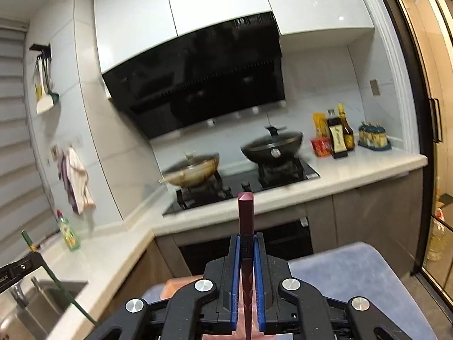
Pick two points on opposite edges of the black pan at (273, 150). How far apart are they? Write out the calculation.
True size ≈ 24.7 cm
Opposite edges: (254, 162), (293, 131)
Size in the image = sqrt((293 - 254)^2 + (162 - 131)^2) = 50 px
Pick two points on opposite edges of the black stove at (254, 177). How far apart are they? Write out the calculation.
True size ≈ 71.7 cm
Opposite edges: (176, 197), (308, 164)
Size in the image = sqrt((308 - 176)^2 + (197 - 164)^2) = 136 px
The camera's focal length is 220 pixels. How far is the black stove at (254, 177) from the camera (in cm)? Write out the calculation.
Depth = focal length * true size / size in the image = 220 * 71.7 / 136 = 116.0 cm
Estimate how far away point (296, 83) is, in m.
1.282
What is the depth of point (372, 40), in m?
0.879
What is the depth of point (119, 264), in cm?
66.5
